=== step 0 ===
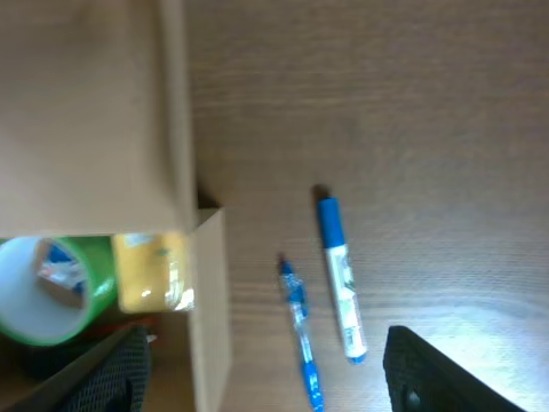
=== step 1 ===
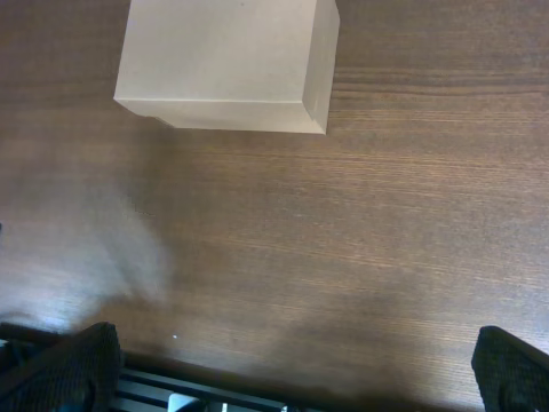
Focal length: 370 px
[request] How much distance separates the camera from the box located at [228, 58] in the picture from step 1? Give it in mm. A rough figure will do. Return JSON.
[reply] {"result_mm": 335}
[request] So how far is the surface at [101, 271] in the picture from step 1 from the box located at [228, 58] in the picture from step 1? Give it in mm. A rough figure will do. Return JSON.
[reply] {"result_mm": 317}
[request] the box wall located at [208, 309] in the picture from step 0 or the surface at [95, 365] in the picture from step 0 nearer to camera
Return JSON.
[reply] {"result": "surface at [95, 365] in the picture from step 0"}
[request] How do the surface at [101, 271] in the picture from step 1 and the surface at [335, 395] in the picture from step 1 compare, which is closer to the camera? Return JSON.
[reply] {"result": "surface at [335, 395] in the picture from step 1"}
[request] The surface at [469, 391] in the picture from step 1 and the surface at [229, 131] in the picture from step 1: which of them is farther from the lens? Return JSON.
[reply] {"result": "surface at [229, 131] in the picture from step 1"}
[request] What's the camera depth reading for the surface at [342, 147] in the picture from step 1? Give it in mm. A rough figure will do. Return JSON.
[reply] {"result_mm": 396}
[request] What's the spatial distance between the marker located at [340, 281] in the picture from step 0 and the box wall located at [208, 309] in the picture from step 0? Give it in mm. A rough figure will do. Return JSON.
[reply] {"result_mm": 110}
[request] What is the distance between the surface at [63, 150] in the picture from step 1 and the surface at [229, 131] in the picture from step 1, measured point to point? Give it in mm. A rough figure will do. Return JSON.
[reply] {"result_mm": 252}
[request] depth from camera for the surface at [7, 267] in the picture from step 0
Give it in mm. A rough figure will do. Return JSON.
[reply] {"result_mm": 282}
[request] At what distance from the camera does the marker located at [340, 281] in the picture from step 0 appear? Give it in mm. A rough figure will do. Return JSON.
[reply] {"result_mm": 294}
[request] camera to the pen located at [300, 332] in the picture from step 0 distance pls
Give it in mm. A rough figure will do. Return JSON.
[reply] {"result_mm": 314}
